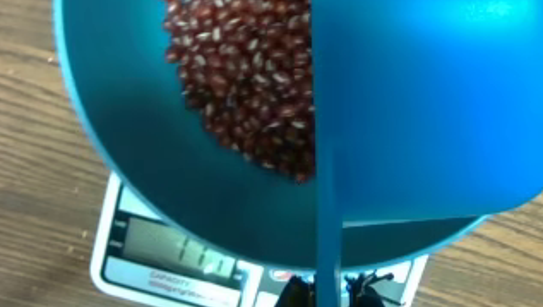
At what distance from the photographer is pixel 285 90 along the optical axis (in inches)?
8.49

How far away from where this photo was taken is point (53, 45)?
279 mm

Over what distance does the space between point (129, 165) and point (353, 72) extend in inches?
4.58

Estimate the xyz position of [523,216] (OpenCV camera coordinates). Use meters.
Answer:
(0.129, 0.033, 0.274)

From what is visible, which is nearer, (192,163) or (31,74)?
(192,163)

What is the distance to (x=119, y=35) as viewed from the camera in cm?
20.0

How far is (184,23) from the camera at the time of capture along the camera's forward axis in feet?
0.726

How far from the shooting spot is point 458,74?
84 millimetres

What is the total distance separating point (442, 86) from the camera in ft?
0.278

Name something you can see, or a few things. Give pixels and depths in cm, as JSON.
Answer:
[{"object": "beans", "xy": [238, 28], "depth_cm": 21.8}, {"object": "bowl", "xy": [101, 45], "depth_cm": 19.1}, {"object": "blue scoop", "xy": [453, 28], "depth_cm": 8.2}]

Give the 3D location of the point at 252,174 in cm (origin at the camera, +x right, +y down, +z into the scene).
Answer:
(-0.7, 0.8, 22.6)

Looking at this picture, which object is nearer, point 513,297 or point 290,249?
point 290,249

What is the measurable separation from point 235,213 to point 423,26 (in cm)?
13.0

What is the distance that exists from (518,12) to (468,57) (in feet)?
0.035

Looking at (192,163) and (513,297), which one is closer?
(192,163)

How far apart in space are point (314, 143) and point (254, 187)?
0.031 m

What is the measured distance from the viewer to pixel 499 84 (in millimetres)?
84

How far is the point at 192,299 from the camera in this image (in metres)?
0.278
